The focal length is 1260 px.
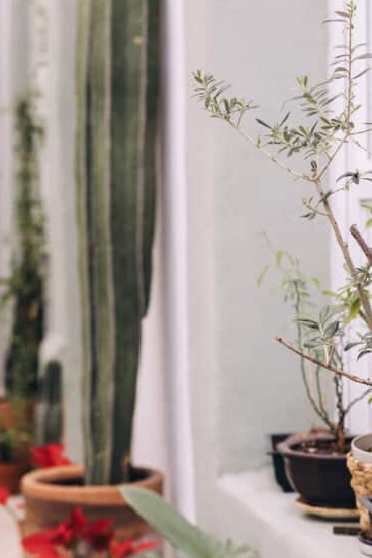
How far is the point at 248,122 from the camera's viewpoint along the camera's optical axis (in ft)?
8.57

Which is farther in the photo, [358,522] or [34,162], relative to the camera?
[34,162]

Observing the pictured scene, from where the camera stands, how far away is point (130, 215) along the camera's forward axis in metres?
3.22

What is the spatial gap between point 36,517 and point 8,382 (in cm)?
265

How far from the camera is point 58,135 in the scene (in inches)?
185

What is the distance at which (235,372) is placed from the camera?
2625 mm

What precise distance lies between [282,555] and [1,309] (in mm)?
3885

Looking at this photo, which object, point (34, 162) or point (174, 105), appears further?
point (34, 162)

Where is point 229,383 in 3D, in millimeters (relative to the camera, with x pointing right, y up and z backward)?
(92, -219, -2630)

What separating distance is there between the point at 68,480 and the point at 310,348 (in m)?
1.87

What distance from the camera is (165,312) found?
3.36m

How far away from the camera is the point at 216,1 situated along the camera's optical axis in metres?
2.58

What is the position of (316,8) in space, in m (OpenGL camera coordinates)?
(0.27, 0.56, -2.61)

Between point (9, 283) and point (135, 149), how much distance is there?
9.38 ft

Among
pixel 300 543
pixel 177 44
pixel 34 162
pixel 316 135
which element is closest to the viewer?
pixel 316 135

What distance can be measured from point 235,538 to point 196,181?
30.2 inches

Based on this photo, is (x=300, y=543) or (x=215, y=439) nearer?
(x=300, y=543)

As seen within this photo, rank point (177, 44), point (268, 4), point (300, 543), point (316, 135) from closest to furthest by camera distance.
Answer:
1. point (316, 135)
2. point (300, 543)
3. point (268, 4)
4. point (177, 44)

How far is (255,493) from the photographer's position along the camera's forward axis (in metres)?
2.54

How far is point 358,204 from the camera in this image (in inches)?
99.5

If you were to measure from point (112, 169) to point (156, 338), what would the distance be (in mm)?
538

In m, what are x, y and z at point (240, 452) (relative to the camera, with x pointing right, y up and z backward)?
(0.11, -0.37, -2.67)

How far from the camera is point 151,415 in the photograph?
142 inches
